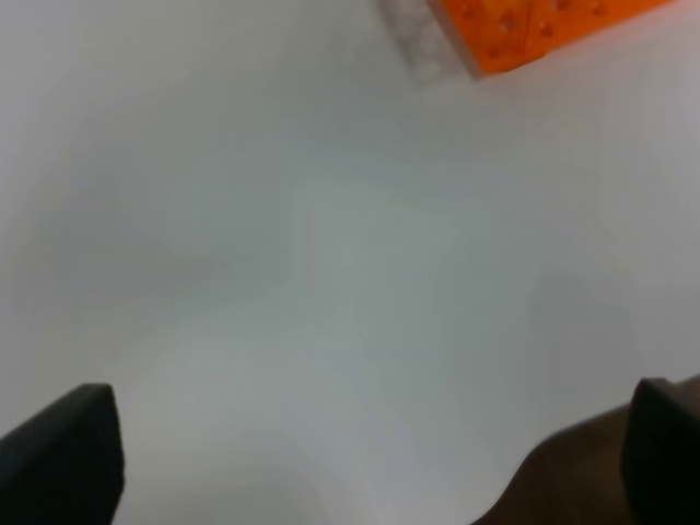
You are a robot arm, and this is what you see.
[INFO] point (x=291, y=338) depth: 31.2 cm
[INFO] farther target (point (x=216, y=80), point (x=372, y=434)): point (x=216, y=80)
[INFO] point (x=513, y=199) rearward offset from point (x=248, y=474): 5.0 cm
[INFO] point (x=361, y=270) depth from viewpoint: 32.6 cm
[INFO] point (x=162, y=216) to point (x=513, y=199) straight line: 18.3 cm
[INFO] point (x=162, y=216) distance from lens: 35.4 cm
